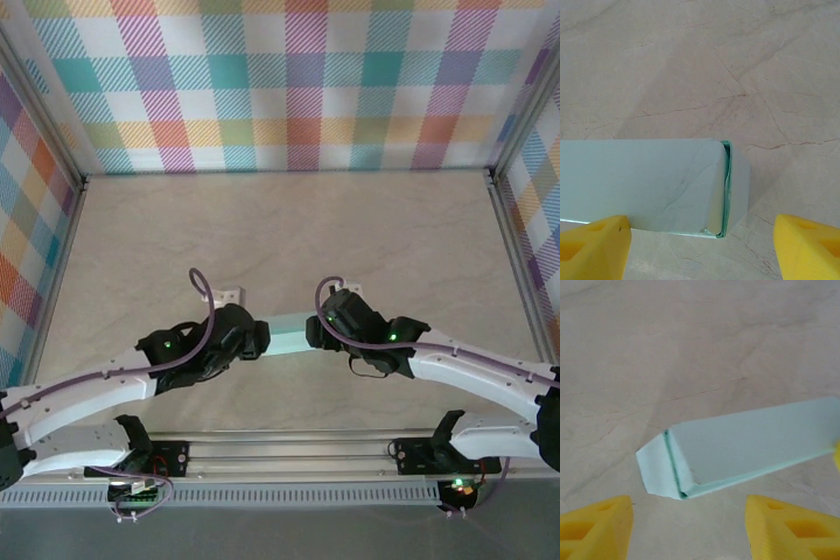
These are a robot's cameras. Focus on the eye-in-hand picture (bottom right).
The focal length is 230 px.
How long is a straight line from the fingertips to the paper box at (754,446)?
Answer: About 6.2 centimetres.
